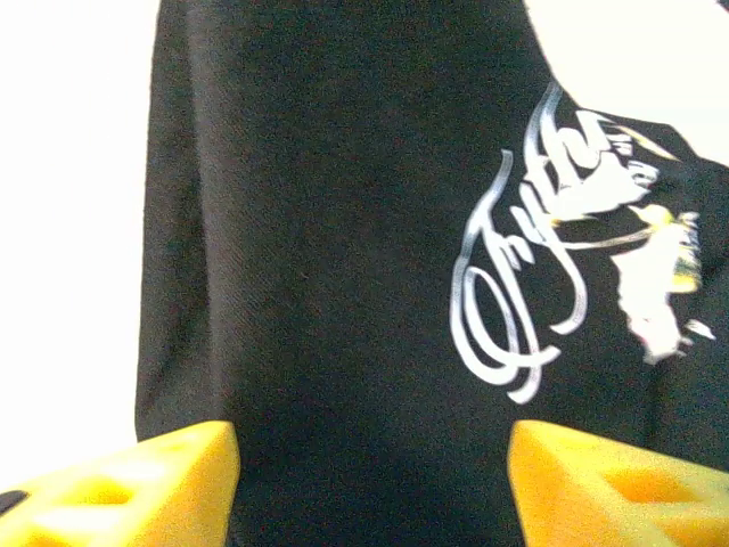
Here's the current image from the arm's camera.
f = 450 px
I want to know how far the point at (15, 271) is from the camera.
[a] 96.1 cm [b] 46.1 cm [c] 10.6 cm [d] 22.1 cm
d
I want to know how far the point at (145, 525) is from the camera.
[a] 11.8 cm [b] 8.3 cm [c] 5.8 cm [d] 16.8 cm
c
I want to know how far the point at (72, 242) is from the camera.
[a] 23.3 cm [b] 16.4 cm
a
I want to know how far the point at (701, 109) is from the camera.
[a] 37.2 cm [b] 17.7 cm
a
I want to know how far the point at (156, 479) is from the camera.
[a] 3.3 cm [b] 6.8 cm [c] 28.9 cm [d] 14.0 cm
b
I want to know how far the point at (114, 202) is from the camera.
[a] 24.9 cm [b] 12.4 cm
a
